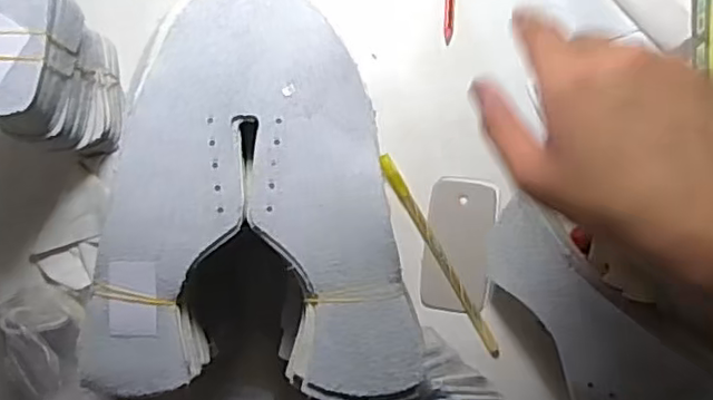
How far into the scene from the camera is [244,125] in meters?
0.419

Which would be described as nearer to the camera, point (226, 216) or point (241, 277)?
point (226, 216)

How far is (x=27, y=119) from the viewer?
0.433m

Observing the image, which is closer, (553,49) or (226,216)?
(553,49)

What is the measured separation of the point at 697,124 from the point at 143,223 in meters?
0.293

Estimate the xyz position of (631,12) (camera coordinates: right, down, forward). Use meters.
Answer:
(0.221, -0.153, 0.587)

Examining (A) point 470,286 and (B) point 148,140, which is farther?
(A) point 470,286

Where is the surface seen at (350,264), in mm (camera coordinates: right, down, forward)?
(-5, 39, 409)

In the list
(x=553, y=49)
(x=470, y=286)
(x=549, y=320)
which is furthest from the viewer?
(x=470, y=286)

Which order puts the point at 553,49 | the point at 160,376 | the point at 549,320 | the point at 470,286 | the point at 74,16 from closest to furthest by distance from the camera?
1. the point at 553,49
2. the point at 160,376
3. the point at 74,16
4. the point at 549,320
5. the point at 470,286

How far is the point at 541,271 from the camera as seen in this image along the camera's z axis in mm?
504

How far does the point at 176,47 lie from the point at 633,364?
0.372m

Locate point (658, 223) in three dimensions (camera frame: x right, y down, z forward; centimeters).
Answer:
(13.0, 1.0, 31.3)

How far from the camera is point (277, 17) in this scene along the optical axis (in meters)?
0.429

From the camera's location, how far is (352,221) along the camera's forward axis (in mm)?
411

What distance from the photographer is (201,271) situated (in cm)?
54.0

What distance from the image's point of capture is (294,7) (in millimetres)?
432

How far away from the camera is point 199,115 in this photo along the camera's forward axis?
415mm

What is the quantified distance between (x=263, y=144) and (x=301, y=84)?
0.145ft

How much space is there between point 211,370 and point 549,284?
27.0 cm

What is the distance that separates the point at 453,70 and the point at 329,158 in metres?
0.215

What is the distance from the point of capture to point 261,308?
1.793 ft

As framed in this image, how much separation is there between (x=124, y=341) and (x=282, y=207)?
125 mm
